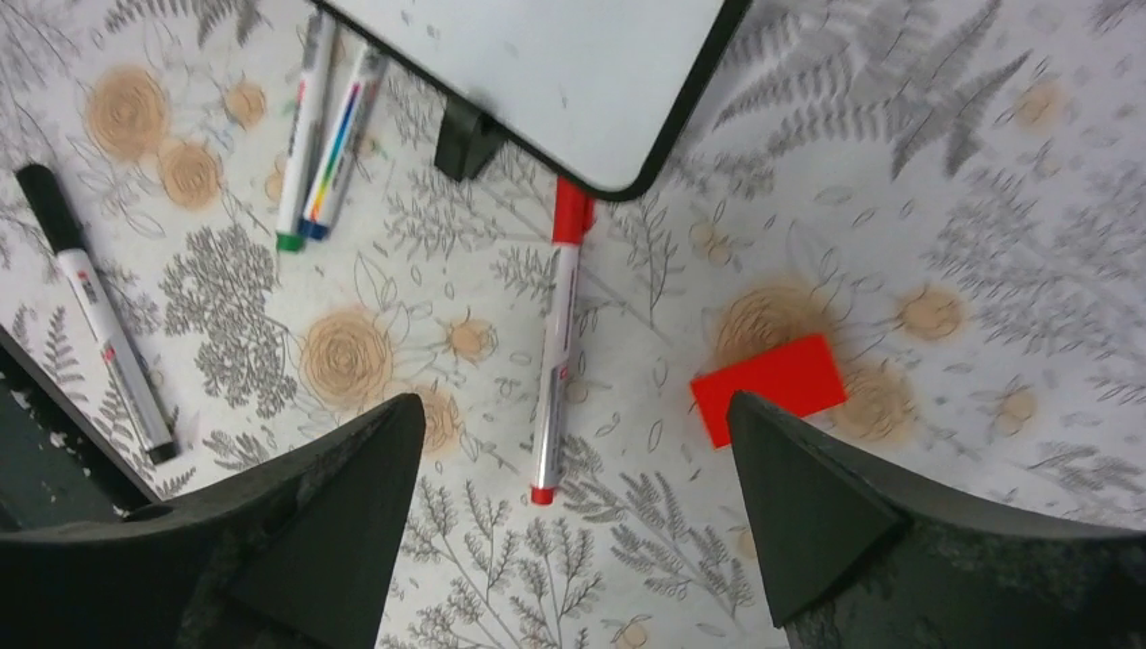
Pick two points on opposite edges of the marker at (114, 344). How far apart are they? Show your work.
Actual size ≈ 14.1 cm
Edges: (30, 165), (169, 459)
Apparent size = √((169 − 30)² + (459 − 165)²) = 325 px
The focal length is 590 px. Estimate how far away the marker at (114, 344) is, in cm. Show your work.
Depth = focal length × actual size ÷ apparent size = 590 × 14.1 ÷ 325 = 25.6 cm
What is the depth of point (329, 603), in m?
0.09
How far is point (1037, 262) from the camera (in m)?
0.20
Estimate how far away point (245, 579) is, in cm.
7.1
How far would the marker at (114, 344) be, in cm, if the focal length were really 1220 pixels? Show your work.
Depth = focal length × actual size ÷ apparent size = 1220 × 14.1 ÷ 325 = 52.9 cm
